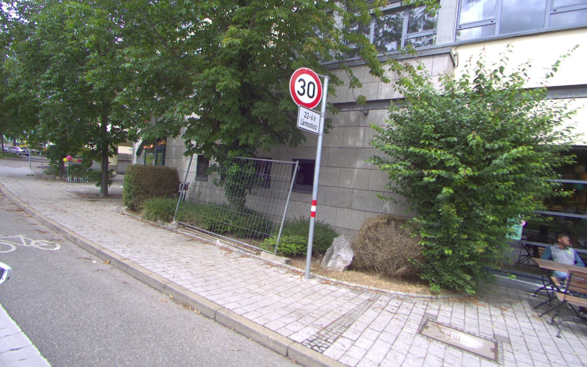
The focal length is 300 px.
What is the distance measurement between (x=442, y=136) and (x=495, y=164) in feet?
2.65

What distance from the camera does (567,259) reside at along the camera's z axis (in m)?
5.18

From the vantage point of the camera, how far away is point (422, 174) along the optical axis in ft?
16.1

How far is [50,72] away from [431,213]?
11612 mm

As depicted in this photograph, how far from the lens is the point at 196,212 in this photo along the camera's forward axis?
25.1 ft

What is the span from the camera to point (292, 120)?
25.7 ft

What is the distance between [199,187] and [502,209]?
976 cm

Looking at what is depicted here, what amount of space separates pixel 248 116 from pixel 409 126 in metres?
3.65

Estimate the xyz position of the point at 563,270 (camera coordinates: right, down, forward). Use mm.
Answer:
(3844, 1086, 4317)

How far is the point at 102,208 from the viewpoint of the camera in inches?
375

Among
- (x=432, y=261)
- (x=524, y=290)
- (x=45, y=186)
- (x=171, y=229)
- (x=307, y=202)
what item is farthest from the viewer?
(x=45, y=186)

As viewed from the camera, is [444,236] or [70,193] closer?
[444,236]

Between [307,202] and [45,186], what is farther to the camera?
[45,186]

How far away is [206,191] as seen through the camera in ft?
36.7

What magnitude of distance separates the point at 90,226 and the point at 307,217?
5271 millimetres

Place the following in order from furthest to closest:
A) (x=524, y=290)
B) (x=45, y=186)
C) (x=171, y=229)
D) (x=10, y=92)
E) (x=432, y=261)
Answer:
(x=10, y=92)
(x=45, y=186)
(x=171, y=229)
(x=524, y=290)
(x=432, y=261)

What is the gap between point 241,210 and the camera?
759 cm

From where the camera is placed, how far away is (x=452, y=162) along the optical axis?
14.2 ft

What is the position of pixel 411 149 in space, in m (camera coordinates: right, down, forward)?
(1.86, -0.64, 4.79)

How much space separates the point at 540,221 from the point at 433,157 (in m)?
2.11

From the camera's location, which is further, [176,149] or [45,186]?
[45,186]

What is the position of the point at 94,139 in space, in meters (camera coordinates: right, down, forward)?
(-8.23, -2.07, 12.36)

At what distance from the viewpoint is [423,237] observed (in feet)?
16.7
